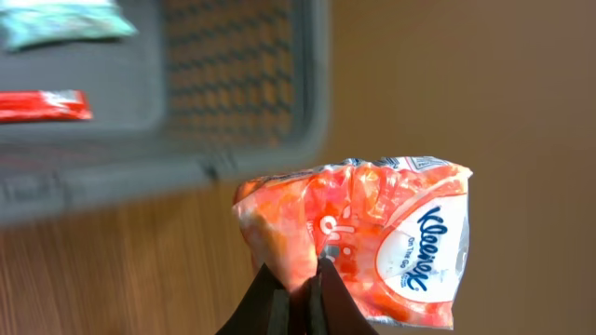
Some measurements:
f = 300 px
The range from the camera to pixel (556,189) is 45 centimetres.
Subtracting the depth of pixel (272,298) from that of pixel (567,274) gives 38 centimetres.
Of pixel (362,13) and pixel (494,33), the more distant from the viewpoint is pixel (362,13).
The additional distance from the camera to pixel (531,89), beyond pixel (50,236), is 9 centimetres.
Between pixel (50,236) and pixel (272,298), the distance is 41 centimetres.
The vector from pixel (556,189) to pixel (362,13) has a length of 44 centimetres.
